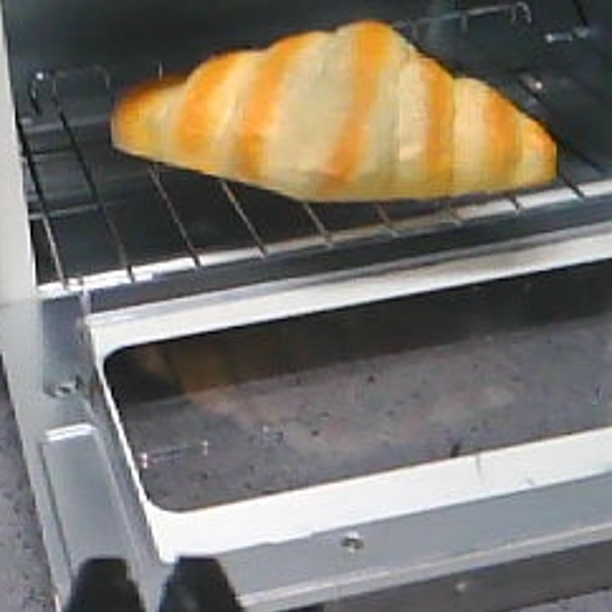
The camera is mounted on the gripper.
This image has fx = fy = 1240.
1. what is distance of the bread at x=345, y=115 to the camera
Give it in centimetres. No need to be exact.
40 centimetres
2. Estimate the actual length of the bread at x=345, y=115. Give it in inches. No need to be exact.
5 inches
